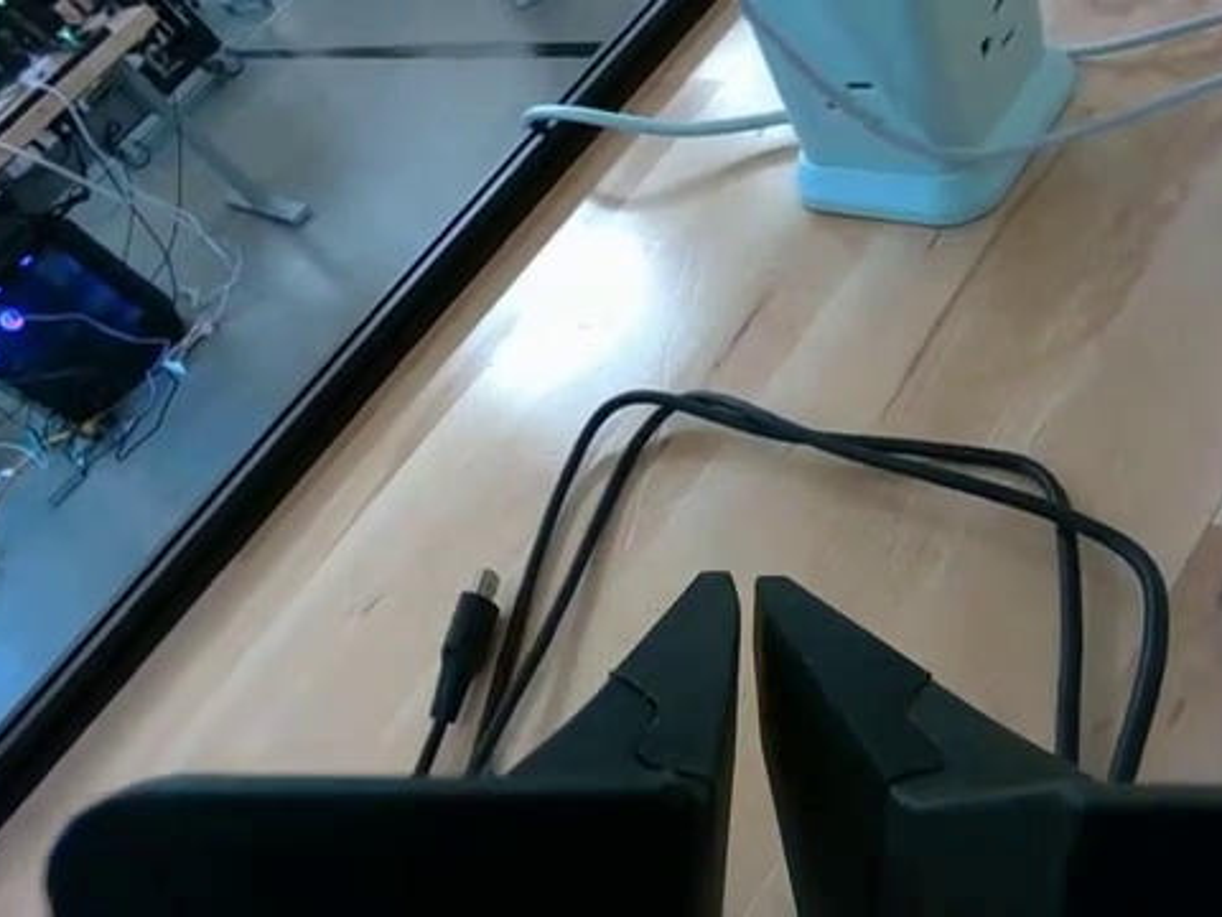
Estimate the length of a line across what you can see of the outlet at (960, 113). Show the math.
Real span ~ 8.6 cm
Edge pixels: (790, 113), (1057, 113)
Span in the image = 1057 - 790 = 267 px
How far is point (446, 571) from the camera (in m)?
0.293
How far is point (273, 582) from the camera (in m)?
0.337
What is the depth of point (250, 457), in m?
0.363
